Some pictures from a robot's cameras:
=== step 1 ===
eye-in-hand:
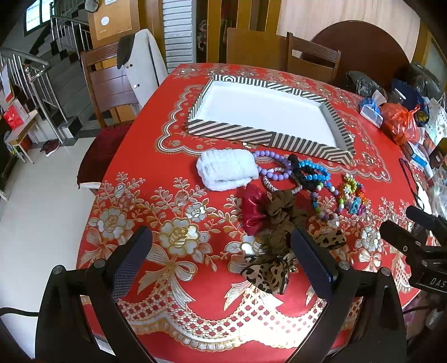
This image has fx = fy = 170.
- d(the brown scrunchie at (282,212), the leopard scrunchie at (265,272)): 70mm
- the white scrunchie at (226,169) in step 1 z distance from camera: 218mm
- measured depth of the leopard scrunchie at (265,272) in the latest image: 158mm
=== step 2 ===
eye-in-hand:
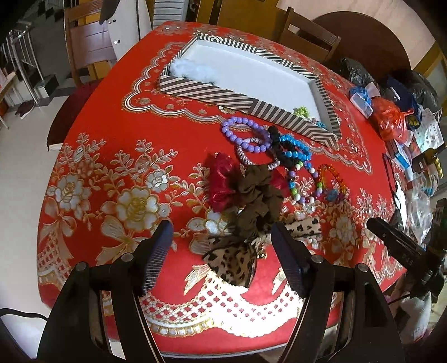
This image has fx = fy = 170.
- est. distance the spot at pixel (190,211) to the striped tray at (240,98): 171mm
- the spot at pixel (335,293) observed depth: 182mm
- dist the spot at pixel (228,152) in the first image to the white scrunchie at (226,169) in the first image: 26mm
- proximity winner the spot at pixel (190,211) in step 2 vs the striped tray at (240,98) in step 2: the spot at pixel (190,211) in step 2
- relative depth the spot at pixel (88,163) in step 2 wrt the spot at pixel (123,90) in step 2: -54mm
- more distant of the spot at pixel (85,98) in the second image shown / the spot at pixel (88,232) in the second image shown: the spot at pixel (85,98) in the second image shown
